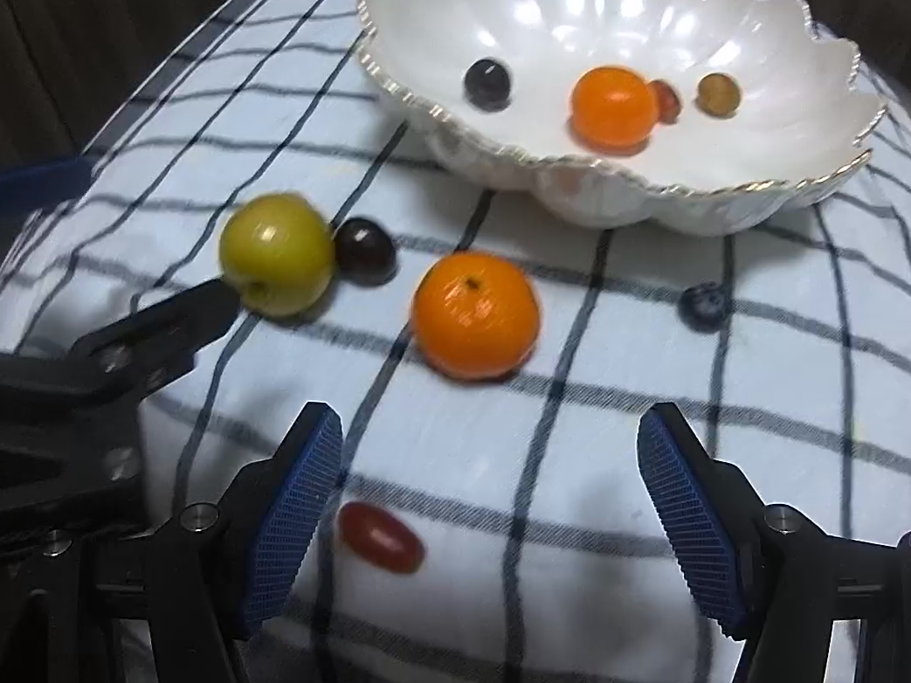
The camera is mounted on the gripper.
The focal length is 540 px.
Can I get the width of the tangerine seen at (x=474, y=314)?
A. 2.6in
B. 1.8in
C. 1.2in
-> B
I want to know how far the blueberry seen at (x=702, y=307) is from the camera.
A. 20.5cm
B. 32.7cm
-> A
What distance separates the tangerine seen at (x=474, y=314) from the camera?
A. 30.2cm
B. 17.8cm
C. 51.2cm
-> B
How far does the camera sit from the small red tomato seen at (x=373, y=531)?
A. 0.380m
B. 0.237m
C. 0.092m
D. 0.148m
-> D
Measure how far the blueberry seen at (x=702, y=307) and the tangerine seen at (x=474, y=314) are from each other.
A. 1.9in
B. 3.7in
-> B
